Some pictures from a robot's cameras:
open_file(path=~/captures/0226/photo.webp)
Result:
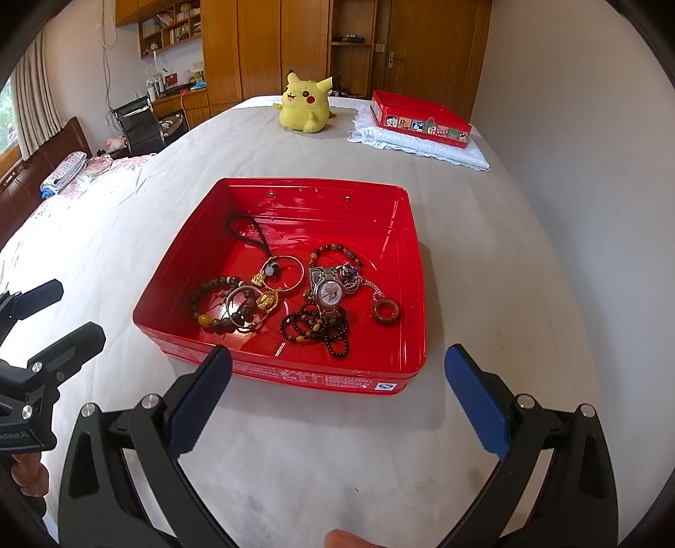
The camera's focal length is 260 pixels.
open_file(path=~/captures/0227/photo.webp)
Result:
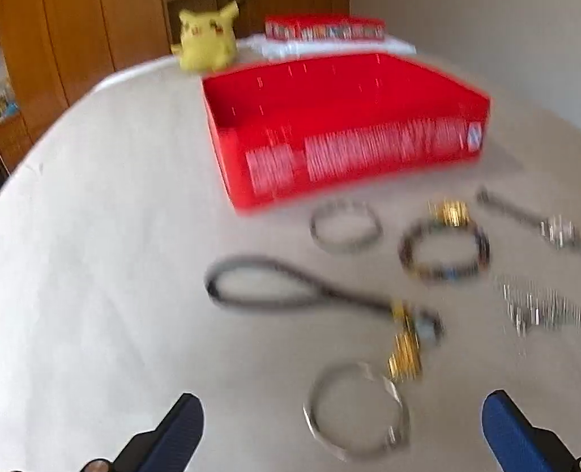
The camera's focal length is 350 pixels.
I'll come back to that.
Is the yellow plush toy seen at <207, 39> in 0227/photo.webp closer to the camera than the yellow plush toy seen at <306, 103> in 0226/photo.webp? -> no
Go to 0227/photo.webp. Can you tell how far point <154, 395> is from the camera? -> 16.0cm
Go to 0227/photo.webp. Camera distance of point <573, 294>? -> 17.3cm
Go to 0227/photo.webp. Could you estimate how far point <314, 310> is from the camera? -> 19.1cm
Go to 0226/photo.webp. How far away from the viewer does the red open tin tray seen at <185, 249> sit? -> 25.1cm
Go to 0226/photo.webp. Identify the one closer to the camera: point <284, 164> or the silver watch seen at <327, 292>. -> the silver watch seen at <327, 292>
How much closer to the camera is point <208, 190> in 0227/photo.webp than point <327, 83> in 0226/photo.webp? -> 17.6cm
